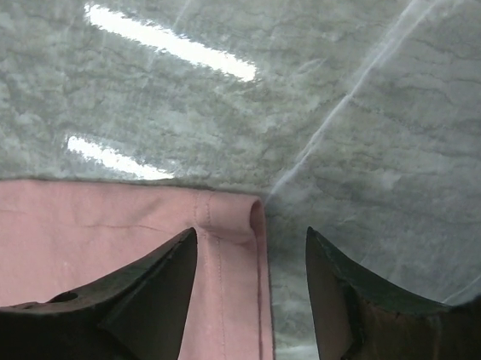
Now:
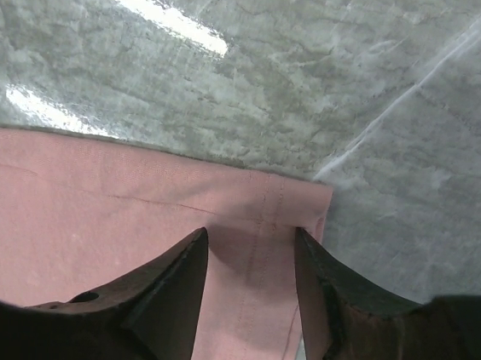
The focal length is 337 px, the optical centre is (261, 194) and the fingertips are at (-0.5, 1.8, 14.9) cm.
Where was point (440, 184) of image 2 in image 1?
[392, 184]
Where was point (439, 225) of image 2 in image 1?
[400, 224]
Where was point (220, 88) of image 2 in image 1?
[178, 123]
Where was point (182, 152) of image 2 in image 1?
[156, 182]
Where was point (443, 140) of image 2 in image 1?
[386, 142]
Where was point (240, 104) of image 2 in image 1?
[196, 134]
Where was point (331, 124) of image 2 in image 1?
[277, 141]
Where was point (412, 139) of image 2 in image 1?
[355, 145]
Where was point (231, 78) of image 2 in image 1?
[185, 113]
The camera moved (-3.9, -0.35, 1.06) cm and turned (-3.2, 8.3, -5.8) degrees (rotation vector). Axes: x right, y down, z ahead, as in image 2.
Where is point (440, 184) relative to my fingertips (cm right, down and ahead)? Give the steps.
Match in image 1: (392, 184)
Lens distortion: small
Corrected for the turn = (392, 184) rotated by (3.2, -8.3, 5.8) degrees = (340, 176)
Disparity in x = 340 - 440 = -100 px
Pixels from centre = 340 - 261 = 79 px
Depth = (focal length * move right - pixels from centre * move ahead) / disparity = (337 * (-3.9) - 79 * 1.06) / (-100) = (-1314.3 - 83.74) / (-100) = -1398.04 / (-100) = 14.0 cm
Right of the camera = (x - centre x) * depth / focal length = (440 - 261) * 14.0 / 337 = 7.4 cm
Down from the camera = (y - centre y) * depth / focal length = (184 - 194) * 14.0 / 337 = -0.4 cm
From the fingertips = (right, down, depth) - fingertips = (7.4, -0.4, 14.0) - (-0.5, 1.8, 14.9) = (7.9, -2.2, -0.9) cm
If I closed now, would that point be between the fingertips? no
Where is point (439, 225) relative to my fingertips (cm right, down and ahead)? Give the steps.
Match in image 1: (400, 224)
Lens distortion: small
Corrected for the turn = (400, 224) rotated by (3.2, -8.3, 5.8) degrees = (343, 215)
Disparity in x = 343 - 439 = -96 px
Pixels from centre = 343 - 261 = 82 px
Depth = (focal length * move right - pixels from centre * move ahead) / disparity = (337 * (-3.9) - 82 * 1.06) / (-96) = (-1314.3 - 86.92) / (-96) = -1401.22 / (-96) = 14.6 cm
Right of the camera = (x - centre x) * depth / focal length = (439 - 261) * 14.6 / 337 = 7.7 cm
Down from the camera = (y - centre y) * depth / focal length = (225 - 194) * 14.6 / 337 = 1.3 cm
From the fingertips = (right, down, depth) - fingertips = (7.7, 1.3, 14.6) - (-0.5, 1.8, 14.9) = (8.2, -0.5, -0.3) cm
If I closed now, would that point be between the fingertips? no
